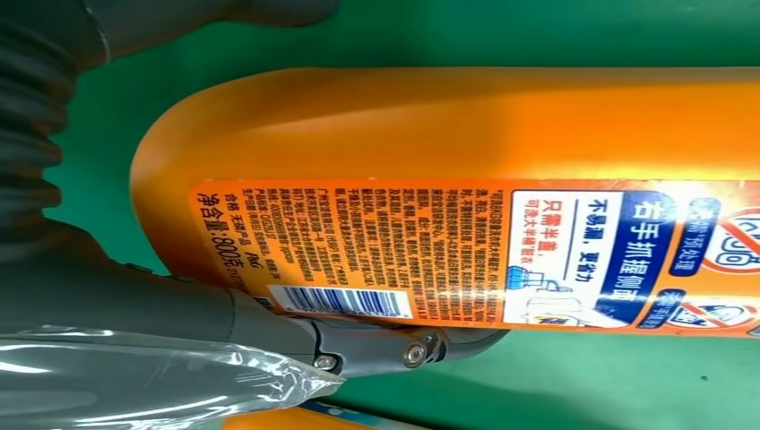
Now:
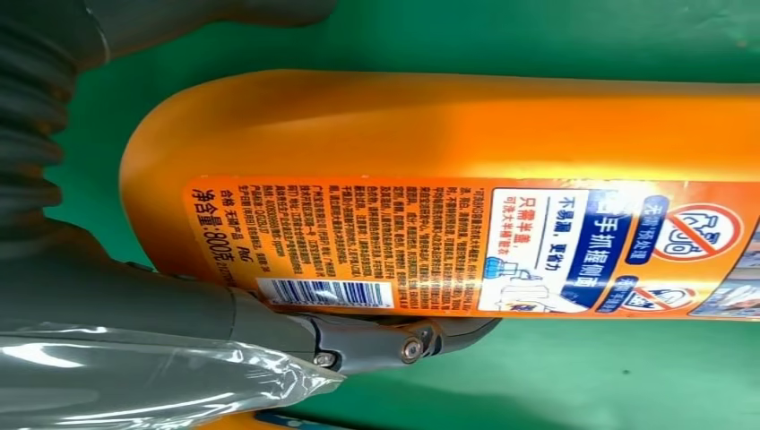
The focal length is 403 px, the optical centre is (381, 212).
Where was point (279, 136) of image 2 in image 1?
moved
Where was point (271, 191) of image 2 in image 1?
moved
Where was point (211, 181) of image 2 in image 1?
moved
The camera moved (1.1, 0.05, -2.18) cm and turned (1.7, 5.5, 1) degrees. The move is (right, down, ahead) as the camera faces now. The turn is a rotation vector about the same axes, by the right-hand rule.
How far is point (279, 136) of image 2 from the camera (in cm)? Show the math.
Match in image 1: it moved, so can't triangulate
Estimated depth ≈ 9.5 cm
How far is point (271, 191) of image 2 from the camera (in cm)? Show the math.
Match in image 1: it moved, so can't triangulate
Estimated depth ≈ 9.7 cm
